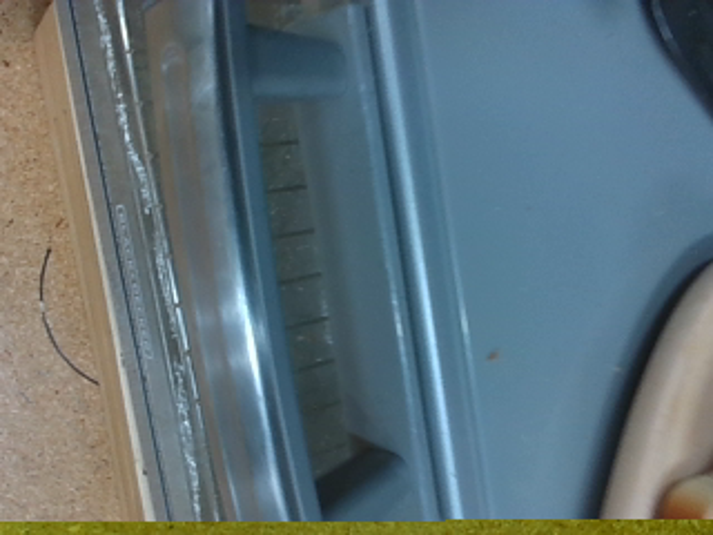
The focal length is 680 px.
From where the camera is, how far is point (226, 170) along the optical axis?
0.417 feet

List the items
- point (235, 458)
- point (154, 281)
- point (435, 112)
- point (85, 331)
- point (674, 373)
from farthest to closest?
point (85, 331), point (154, 281), point (674, 373), point (435, 112), point (235, 458)

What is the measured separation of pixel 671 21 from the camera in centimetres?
21.0

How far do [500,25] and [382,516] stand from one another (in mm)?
127

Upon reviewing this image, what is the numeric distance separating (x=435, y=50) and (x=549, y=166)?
46 mm

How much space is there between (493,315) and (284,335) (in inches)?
2.60

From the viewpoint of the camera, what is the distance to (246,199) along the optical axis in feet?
0.42

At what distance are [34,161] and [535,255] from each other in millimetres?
267

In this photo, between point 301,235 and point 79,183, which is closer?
point 301,235

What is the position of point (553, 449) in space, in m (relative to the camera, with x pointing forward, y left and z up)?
(0.189, -0.051, -0.051)

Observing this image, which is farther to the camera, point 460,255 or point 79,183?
point 79,183

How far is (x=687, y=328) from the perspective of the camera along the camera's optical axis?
0.639 feet

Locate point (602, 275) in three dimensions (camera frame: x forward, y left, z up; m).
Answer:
(0.199, -0.069, -0.003)

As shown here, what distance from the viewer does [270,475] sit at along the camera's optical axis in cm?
13.5

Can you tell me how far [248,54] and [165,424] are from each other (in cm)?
20.7

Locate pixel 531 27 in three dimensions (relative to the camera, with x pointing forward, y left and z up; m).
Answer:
(0.184, -0.044, 0.063)

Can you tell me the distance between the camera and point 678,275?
0.22m

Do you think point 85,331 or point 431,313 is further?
point 85,331

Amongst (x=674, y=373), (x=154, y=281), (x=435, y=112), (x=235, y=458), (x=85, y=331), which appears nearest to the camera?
(x=235, y=458)

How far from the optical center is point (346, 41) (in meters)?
0.16

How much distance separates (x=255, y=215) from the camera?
13.0cm

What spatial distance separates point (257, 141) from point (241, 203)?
1.3 cm

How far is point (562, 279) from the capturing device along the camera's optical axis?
0.626 feet
